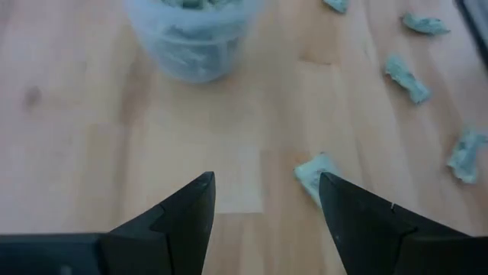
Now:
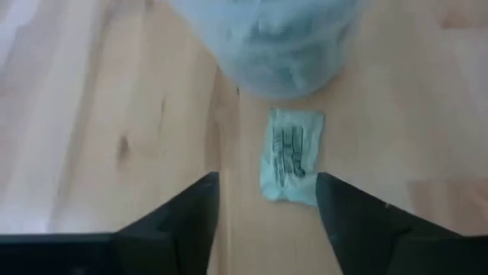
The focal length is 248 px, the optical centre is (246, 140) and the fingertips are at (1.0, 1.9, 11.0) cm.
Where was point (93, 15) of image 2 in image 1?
out of view
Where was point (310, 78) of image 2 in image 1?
[208, 71]
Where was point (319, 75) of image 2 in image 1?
[214, 70]
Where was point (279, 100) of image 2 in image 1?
[184, 82]
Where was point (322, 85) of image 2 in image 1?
[215, 78]
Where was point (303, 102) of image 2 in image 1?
[202, 88]
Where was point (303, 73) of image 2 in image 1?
[204, 66]
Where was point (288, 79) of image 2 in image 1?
[193, 68]
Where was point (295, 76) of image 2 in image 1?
[198, 66]
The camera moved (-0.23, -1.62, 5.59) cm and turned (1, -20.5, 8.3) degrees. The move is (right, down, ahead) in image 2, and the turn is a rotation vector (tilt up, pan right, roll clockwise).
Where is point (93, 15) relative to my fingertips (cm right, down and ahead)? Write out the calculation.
Match in image 1: out of view, so can't triangulate
Estimated depth ≈ 24.1 cm
Right of the camera ≈ -15.1 cm
Down from the camera ≈ -12.3 cm
Offset = (right, down, depth) - fingertips = (-15.1, -12.3, 24.1) - (1.0, 1.9, 11.0) = (-16.1, -14.2, 13.1) cm
Would closing now pinch that exact spot? no
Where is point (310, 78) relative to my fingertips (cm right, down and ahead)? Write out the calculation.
Match in image 1: (208, 71)
Lens distortion: small
Without the rotation = (208, 71) rotated by (-1, 20.5, -8.3) degrees = (288, 75)
Shift in x = 288 - 310 = -22 px
Pixels from centre = 288 - 246 = 42 px
Depth = (focal length × move right - pixels from centre × move ahead) / shift = (248 × (-0.23) - 42 × 5.59) / (-22) = (-57.04 - 234.78) / (-22) = -291.82 / (-22) = 13.3 cm
Right of the camera = (x - centre x) × depth / focal length = (310 - 246) × 13.3 / 248 = 3.4 cm
Down from the camera = (y - centre y) × depth / focal length = (78 - 140) × 13.3 / 248 = -3.3 cm
Offset = (right, down, depth) - fingertips = (3.4, -3.3, 13.3) - (1.0, 1.9, 11.0) = (2.4, -5.2, 2.3) cm
Would closing now pinch that exact spot? no
